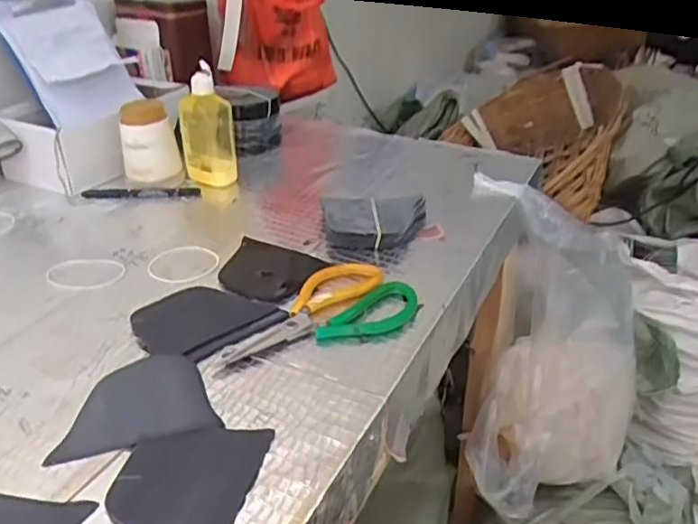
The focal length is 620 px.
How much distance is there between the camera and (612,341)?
36.69 inches

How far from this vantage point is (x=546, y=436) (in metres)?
0.84

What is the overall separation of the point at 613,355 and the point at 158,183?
69.7cm

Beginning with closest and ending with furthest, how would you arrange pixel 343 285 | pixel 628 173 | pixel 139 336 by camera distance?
pixel 139 336 < pixel 343 285 < pixel 628 173

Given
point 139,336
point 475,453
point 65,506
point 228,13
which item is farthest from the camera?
point 228,13

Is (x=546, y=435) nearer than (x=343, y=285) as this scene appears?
No

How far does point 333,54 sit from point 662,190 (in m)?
0.74

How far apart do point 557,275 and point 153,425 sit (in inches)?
23.32

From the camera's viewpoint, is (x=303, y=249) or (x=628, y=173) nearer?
(x=303, y=249)

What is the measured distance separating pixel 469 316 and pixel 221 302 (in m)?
0.26

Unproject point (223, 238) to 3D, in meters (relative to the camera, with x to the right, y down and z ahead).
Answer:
(-0.142, -0.027, 0.706)

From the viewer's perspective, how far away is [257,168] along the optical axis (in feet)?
3.01

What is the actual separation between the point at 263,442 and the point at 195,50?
673mm

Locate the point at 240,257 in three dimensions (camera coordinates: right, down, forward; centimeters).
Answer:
(-11.9, -0.5, 68.3)

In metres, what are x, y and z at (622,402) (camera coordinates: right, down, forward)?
(0.414, 0.212, 0.942)

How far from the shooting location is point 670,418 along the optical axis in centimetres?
116.4

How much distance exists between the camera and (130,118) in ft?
2.52

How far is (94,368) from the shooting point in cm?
50.7

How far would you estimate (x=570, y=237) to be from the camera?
0.86m

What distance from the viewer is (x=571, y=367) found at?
855mm

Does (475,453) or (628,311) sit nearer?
(475,453)

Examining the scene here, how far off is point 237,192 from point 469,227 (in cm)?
29.4

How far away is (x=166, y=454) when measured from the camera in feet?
1.40
